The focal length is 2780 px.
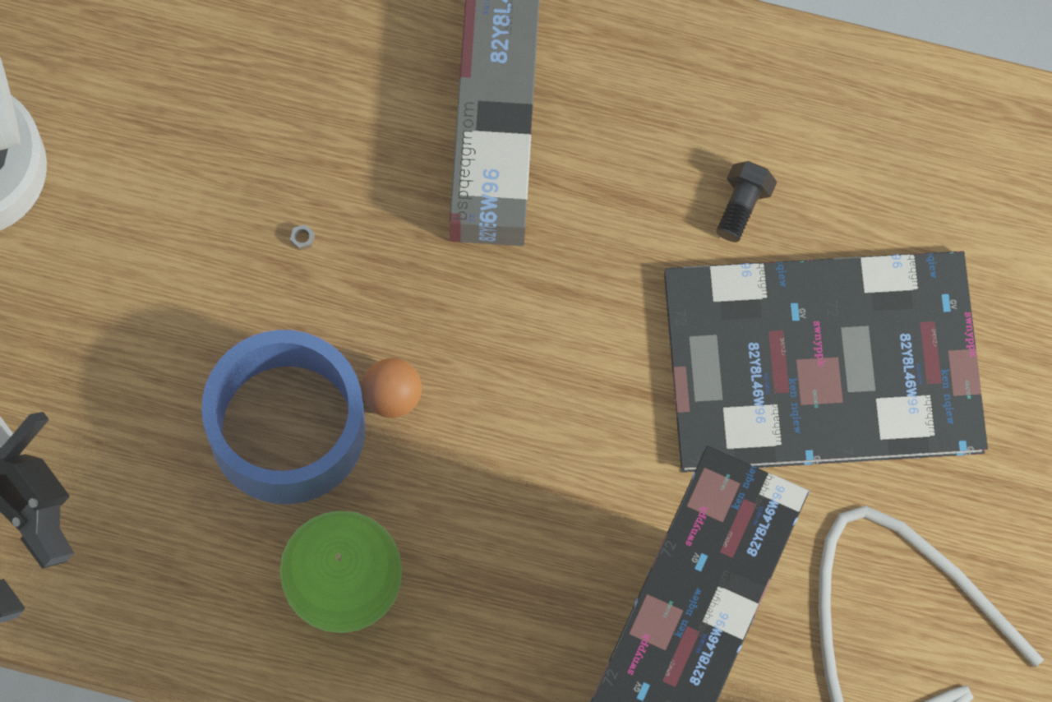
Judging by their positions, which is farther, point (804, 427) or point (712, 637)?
point (804, 427)

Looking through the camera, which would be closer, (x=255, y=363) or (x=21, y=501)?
(x=21, y=501)

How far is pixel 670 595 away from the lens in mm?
1402

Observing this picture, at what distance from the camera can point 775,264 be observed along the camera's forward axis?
65.29 inches

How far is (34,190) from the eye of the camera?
1.655 m

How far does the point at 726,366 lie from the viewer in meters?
1.639

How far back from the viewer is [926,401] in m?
1.636

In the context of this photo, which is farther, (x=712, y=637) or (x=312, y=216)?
(x=312, y=216)

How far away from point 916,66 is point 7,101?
552 mm

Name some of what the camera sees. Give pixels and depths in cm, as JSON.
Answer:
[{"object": "ball", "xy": [391, 388], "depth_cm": 160.7}, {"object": "book", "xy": [825, 360], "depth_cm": 164.2}]

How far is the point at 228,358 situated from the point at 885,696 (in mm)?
424

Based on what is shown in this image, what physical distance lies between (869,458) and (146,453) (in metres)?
0.424

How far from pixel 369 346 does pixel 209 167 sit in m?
0.149

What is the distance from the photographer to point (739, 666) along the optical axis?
1600 mm

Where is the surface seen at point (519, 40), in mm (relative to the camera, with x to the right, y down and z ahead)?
(-4, -186, 1670)

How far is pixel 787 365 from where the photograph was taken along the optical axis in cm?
164.0

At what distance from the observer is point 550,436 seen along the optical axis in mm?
1637

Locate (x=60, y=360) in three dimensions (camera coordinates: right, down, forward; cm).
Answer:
(-27.5, 0.6, 164.3)
